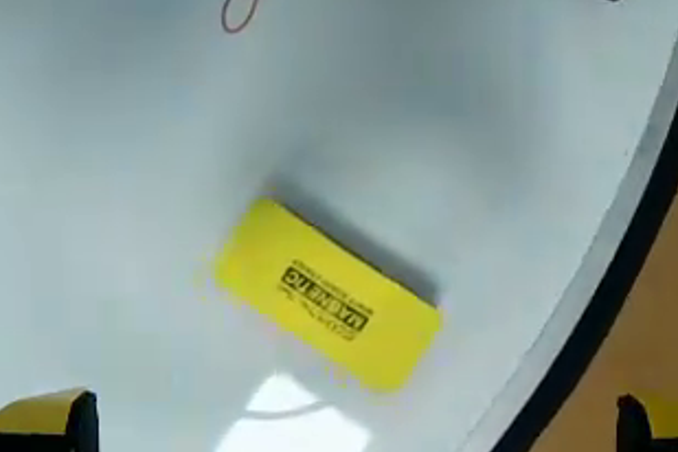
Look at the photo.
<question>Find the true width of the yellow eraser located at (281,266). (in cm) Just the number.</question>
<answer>5</answer>
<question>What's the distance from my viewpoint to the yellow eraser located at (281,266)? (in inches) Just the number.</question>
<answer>8</answer>
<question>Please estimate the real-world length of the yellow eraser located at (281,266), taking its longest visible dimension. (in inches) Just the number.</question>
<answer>4</answer>
